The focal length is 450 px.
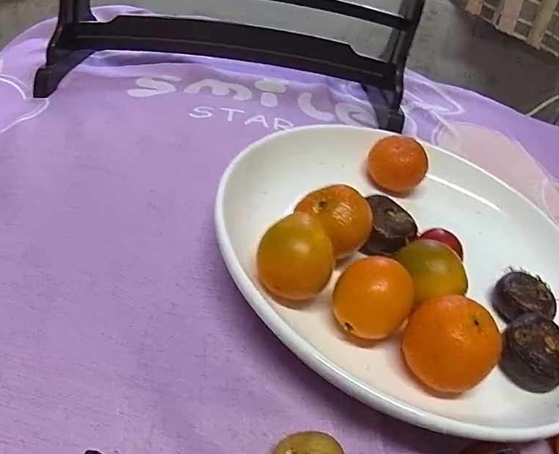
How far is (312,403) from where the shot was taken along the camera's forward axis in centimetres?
18.3

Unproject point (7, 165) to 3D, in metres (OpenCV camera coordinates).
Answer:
(-0.188, -0.053, 0.276)

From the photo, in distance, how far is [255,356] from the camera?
0.650 ft

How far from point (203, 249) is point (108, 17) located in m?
0.458

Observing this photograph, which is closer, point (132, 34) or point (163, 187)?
point (163, 187)

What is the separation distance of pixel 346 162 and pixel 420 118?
0.195 m

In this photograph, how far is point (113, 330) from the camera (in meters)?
0.194

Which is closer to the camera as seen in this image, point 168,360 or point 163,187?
point 168,360

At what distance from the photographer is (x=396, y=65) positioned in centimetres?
42.9

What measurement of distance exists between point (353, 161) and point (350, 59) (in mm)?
173

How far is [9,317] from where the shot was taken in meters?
0.186

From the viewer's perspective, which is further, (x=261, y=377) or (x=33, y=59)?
(x=33, y=59)

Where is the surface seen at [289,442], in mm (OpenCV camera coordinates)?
(3, 78, 152)

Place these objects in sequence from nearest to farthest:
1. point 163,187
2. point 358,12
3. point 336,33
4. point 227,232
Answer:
1. point 227,232
2. point 163,187
3. point 358,12
4. point 336,33

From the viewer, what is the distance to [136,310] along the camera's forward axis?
0.675 ft

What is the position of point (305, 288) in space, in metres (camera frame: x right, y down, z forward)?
(0.012, 0.028, 0.204)

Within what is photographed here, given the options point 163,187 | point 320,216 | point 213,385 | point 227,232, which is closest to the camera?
point 213,385

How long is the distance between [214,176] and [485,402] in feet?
0.702

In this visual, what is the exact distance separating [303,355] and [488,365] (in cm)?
8.5

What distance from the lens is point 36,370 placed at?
16.9cm

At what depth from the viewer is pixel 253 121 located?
14.48 inches

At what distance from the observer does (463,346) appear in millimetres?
175

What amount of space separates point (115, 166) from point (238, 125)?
10.8 centimetres
